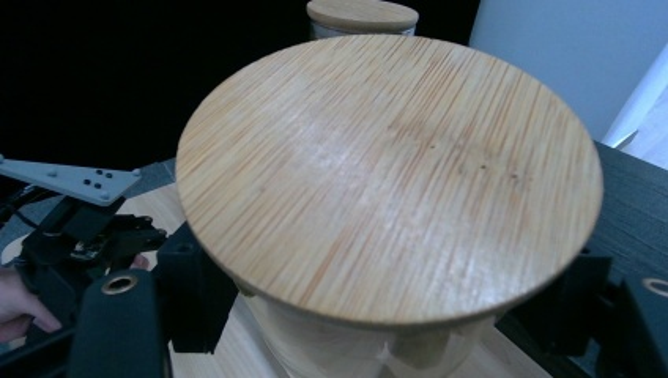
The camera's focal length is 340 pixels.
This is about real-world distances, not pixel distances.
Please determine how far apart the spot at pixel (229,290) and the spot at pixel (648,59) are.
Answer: approx. 68.8 in
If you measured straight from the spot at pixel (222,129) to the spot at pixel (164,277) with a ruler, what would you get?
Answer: approx. 1.3 in
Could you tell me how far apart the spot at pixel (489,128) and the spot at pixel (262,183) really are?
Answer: approx. 1.9 in
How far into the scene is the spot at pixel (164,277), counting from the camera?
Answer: approx. 2.8 in
